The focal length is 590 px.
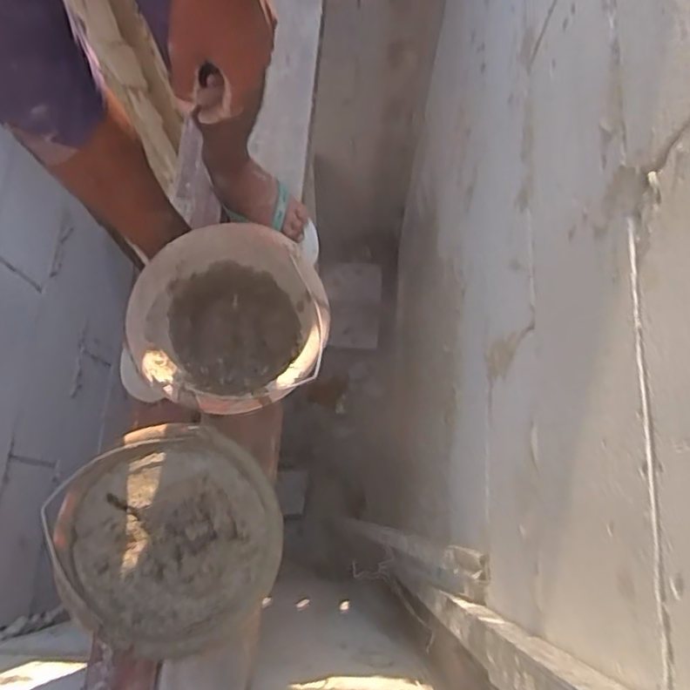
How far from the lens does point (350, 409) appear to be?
271.7cm

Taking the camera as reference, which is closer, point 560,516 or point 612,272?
point 612,272

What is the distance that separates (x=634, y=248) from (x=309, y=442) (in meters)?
2.430

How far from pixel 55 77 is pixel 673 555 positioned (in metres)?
0.645

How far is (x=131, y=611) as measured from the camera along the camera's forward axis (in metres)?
0.671

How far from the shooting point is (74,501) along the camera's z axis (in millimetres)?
695

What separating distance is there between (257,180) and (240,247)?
6.98 inches

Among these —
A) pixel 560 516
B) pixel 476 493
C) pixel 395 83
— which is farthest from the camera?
pixel 395 83

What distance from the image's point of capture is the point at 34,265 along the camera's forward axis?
46.48 inches

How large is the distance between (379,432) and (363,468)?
0.167m

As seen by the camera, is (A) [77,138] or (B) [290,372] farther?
(B) [290,372]

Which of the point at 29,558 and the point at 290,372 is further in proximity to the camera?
the point at 29,558

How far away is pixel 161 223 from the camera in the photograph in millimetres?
818

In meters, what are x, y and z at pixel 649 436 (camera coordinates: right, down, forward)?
(0.173, 0.052, 0.333)

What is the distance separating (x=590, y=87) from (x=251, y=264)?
1.652ft

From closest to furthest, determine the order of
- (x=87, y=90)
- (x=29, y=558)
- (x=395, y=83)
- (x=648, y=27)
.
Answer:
1. (x=648, y=27)
2. (x=87, y=90)
3. (x=29, y=558)
4. (x=395, y=83)

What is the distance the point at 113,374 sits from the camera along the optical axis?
162.0 centimetres

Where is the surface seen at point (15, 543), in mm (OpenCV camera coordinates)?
(-647, 389, 1150)

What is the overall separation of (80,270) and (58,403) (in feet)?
1.028

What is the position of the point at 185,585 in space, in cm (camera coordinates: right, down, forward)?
(-18.5, 27.7, 67.7)

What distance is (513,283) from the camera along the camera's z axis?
0.652m

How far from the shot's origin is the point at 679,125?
32.1 centimetres

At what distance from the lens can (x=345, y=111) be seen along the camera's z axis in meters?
2.083
